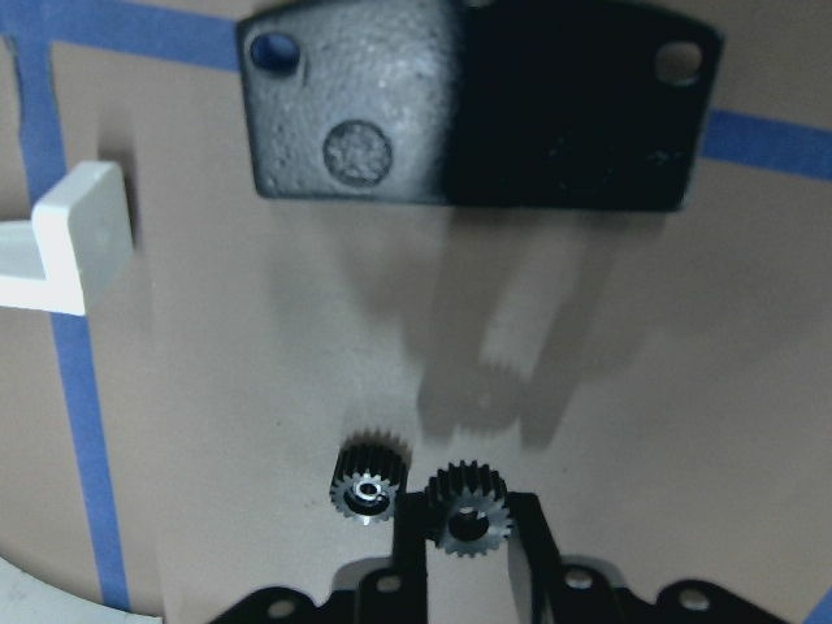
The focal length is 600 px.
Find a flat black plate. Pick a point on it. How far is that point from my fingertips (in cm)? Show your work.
Where the fingertips would meet: at (466, 530), depth ≈ 16.0 cm
Flat black plate: at (467, 112), depth ≈ 11.6 cm
Ahead = object depth - fingertip depth = 11.6 - 16.0 = -4.4 cm
Right of the fingertips ≈ -0.3 cm
Down from the fingertips ≈ -9.6 cm
Total distance = √(ahead² + right² + down²) = √((-4.4)² + (-0.3)² + (-9.6)²) = 10.6 cm
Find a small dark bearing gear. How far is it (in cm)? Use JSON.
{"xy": [464, 516], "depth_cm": 15.2}
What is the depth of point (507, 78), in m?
0.112
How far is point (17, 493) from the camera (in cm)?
19.4
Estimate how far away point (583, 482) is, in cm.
17.8
